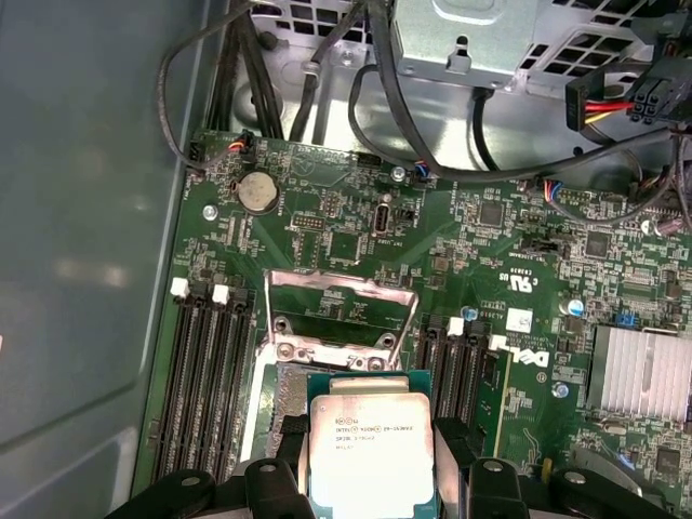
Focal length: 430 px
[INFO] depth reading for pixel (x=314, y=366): 21.7 cm
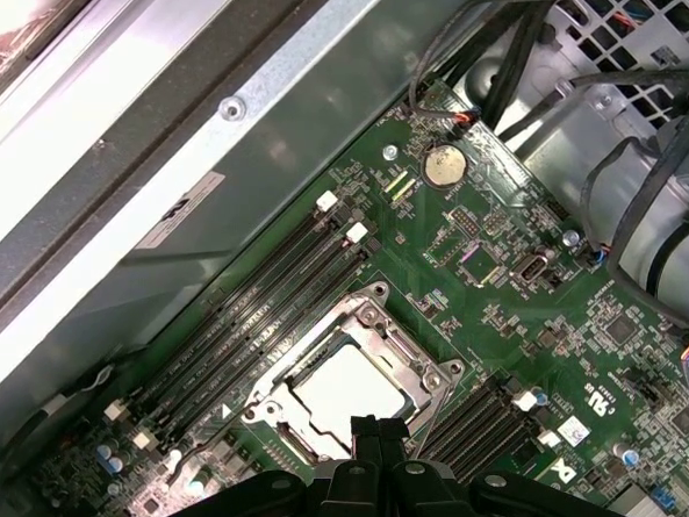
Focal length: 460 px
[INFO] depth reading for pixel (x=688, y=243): 23.5 cm
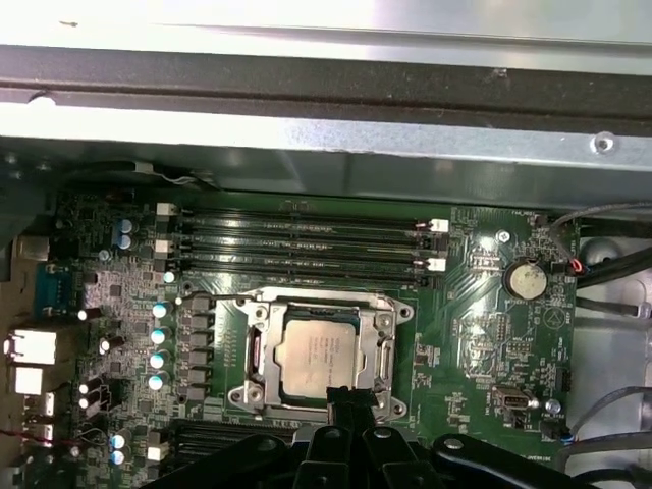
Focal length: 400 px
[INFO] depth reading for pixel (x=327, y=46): 26.1 cm
